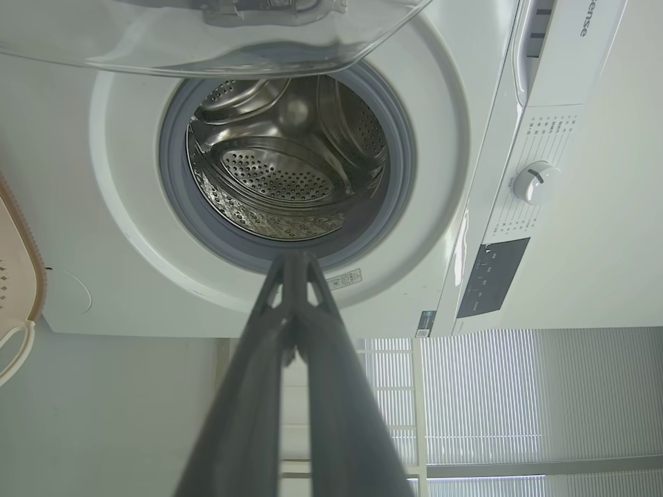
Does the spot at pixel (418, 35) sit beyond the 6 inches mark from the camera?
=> yes
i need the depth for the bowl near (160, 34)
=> About 35.3 centimetres from the camera.
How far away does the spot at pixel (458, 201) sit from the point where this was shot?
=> 47.4 centimetres, roughly.
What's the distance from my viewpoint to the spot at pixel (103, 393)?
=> Looks like 80.4 centimetres.
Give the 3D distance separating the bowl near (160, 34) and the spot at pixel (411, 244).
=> About 42.3 centimetres, straight-line.
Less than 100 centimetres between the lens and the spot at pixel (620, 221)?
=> yes
